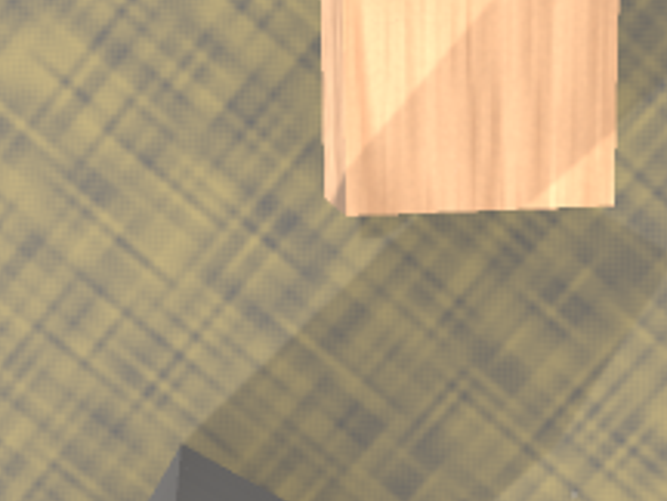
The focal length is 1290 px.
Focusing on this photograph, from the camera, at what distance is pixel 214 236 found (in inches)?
7.20

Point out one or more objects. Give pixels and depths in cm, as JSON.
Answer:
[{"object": "cube", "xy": [470, 69], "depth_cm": 15.2}]

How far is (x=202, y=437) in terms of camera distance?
0.609 feet

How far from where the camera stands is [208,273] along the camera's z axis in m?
0.183

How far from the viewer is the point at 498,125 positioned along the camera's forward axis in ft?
0.502
